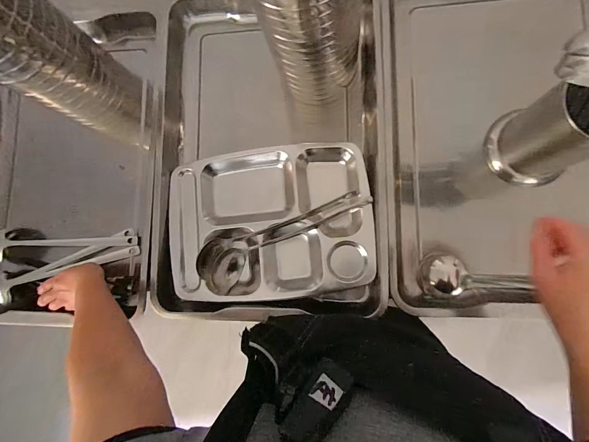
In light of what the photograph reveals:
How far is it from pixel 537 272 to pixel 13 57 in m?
0.723

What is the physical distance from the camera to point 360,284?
1.651 ft

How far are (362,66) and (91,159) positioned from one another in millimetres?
721

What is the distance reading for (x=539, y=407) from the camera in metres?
0.528

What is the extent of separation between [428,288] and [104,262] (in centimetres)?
57.6

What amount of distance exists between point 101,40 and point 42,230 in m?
0.439

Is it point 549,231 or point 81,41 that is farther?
point 81,41

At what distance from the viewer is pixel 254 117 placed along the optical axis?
0.613 metres

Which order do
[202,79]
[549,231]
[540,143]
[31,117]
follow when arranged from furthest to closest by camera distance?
[31,117], [202,79], [540,143], [549,231]

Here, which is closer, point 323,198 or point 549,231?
point 549,231

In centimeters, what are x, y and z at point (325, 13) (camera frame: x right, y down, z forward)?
(4.0, -26.6, 39.7)

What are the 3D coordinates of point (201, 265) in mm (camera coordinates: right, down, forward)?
(-152, 72, 504)

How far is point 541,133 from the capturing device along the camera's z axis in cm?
46.9

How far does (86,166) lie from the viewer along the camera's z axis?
2.654 feet

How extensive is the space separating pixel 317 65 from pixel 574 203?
0.495 m

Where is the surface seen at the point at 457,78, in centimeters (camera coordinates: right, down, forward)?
(32.2, -28.0, 61.4)

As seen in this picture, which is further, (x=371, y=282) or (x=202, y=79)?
(x=202, y=79)

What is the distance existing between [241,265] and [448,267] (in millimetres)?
340

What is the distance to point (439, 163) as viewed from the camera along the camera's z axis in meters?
0.670

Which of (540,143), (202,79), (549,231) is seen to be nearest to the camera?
(549,231)

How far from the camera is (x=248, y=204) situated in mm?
568

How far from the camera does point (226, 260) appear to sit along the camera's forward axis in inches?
19.91

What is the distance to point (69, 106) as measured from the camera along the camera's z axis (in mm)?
559
